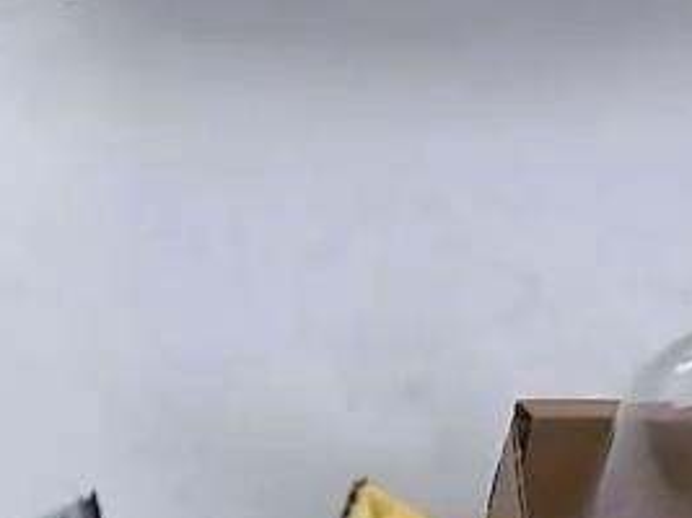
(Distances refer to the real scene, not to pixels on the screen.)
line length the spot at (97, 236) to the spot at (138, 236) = 0.5in.
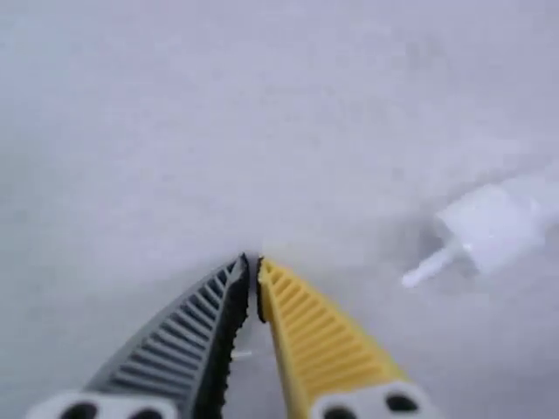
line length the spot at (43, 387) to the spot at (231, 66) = 4.9in.
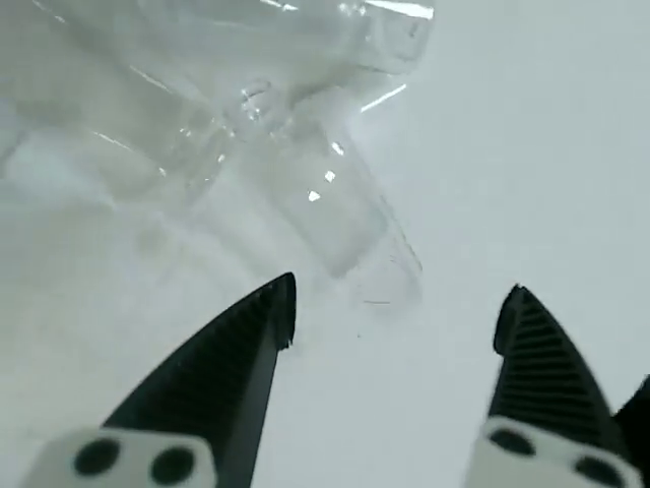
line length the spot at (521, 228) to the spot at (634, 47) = 4.4in.
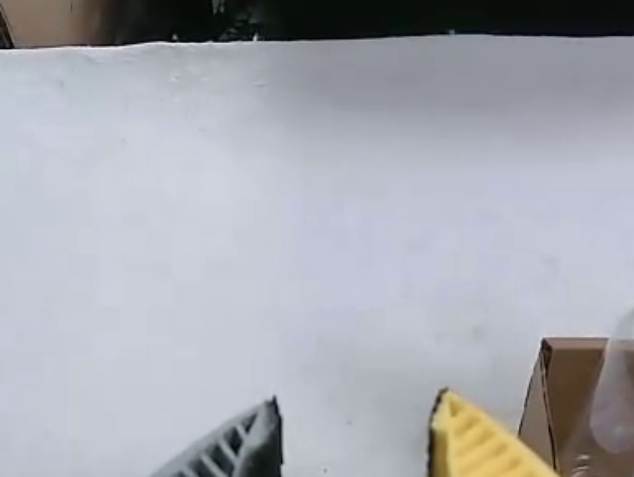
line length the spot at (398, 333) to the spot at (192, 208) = 4.6in.
